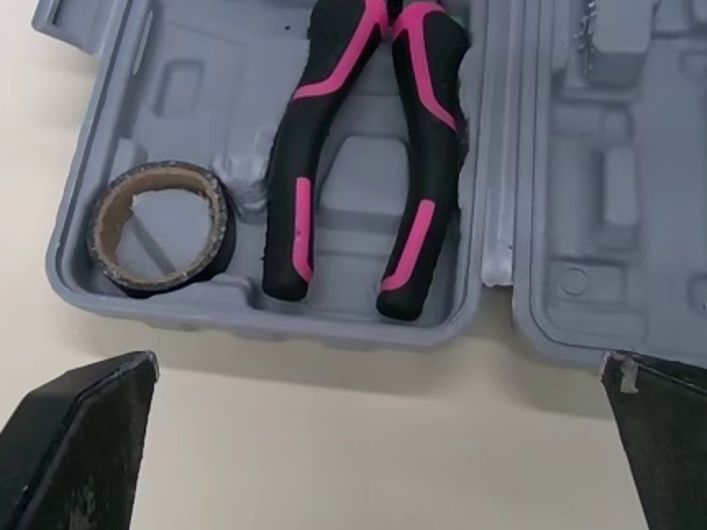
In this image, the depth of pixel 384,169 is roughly 7.7 in.
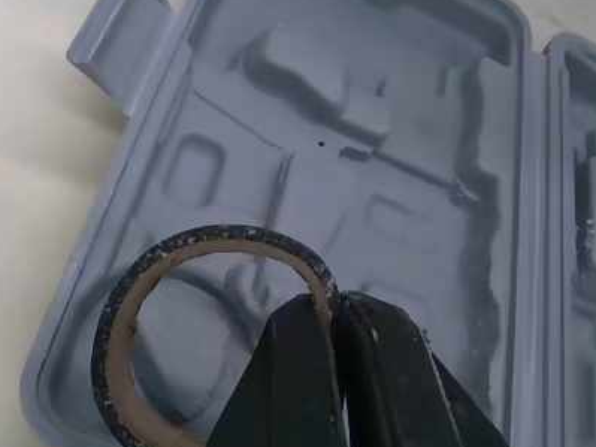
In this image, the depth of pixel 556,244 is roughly 7.3 in.
